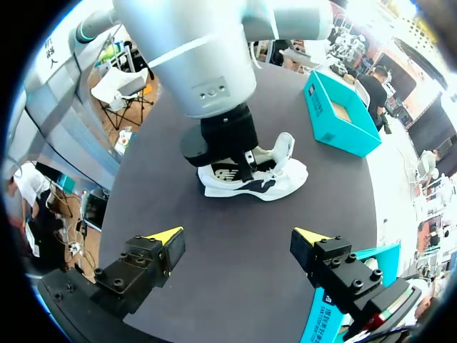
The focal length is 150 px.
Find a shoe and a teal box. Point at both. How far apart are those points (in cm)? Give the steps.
Shoe: at (280, 175), depth ≈ 34.2 cm
Teal box: at (355, 137), depth ≈ 43.0 cm
Gap in the image plane ≈ 37.6 cm
Depth gap = 43.0 − 34.2 = 8.8 cm
Distance = √(gap in the image plane² + depth gap²) = √(37.6² + 8.8²) = 38.6 cm
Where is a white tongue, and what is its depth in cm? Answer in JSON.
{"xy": [281, 153], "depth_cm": 31.2}
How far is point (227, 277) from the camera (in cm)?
30.1
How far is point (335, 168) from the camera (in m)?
0.472
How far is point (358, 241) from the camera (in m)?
0.369
